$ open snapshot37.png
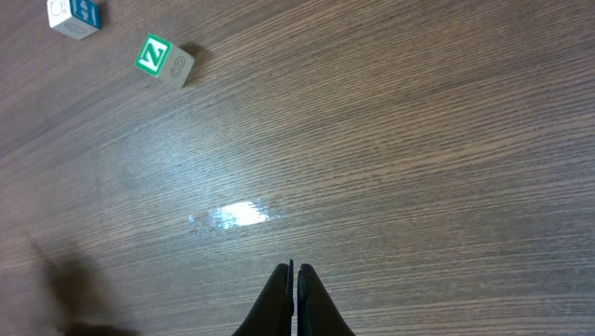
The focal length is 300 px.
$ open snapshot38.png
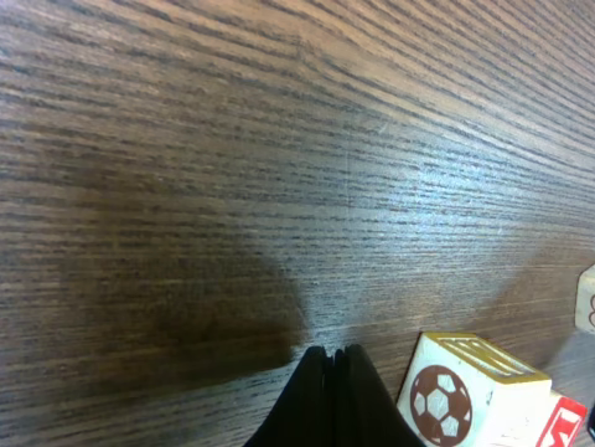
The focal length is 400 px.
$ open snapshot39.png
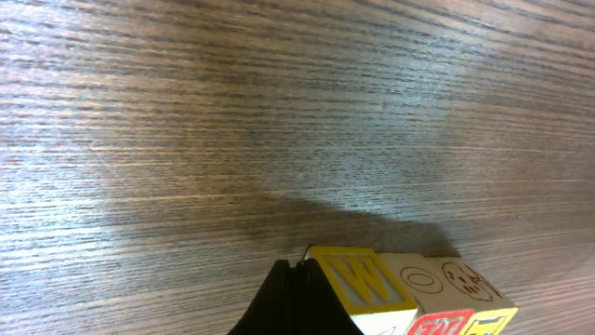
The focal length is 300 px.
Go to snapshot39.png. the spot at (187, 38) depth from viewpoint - 2.6 in
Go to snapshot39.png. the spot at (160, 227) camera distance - 3.4 in
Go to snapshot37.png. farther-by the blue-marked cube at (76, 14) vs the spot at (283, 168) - 2.2 in
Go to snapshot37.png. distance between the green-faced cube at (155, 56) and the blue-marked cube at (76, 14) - 4.8 in
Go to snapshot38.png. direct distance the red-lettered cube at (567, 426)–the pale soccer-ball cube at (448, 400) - 2.0 in
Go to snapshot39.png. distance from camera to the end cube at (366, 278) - 4.2 in
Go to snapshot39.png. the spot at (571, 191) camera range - 6.1 in
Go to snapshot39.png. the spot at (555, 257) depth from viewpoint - 7.3 in
